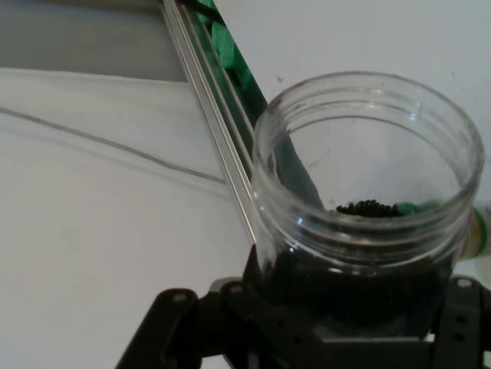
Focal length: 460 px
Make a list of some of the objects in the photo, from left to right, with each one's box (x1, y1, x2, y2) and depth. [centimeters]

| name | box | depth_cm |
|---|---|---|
| metal rail | [162, 0, 255, 242] | 75.5 |
| green cloth | [212, 22, 248, 74] | 84.0 |

